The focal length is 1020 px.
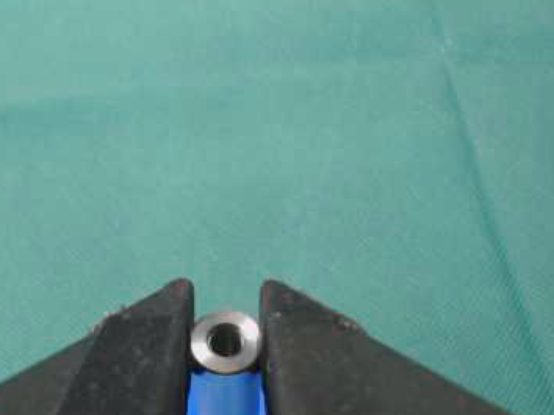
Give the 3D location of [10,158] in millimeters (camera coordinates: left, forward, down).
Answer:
(77, 293, -14)

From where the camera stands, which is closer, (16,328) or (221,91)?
(16,328)

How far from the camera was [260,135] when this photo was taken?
0.30m

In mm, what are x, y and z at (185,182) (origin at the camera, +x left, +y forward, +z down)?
(26, 290, -7)

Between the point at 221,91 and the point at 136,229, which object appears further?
the point at 221,91

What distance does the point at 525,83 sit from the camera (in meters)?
0.32

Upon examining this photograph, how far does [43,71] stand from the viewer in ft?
1.03

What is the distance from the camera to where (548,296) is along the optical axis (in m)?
0.27

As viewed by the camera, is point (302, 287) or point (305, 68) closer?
point (302, 287)

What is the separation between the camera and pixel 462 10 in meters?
0.33

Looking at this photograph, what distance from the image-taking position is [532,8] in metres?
0.33

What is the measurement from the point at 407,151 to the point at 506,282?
50mm

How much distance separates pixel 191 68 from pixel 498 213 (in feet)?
0.34

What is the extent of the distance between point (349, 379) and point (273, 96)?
8.14 inches

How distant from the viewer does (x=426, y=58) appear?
321mm

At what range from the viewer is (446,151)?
30.0cm

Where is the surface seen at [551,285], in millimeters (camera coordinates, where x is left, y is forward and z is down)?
(-73, 274, 21)

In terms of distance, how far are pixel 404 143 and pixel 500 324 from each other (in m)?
0.06

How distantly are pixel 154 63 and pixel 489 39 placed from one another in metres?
0.10

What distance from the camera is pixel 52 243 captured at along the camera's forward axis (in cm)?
27.7

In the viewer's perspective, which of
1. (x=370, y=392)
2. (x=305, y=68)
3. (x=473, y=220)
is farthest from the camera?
(x=305, y=68)

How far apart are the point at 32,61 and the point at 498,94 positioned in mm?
143

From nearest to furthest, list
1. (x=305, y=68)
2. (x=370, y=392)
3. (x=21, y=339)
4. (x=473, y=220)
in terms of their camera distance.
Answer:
(x=370, y=392), (x=21, y=339), (x=473, y=220), (x=305, y=68)
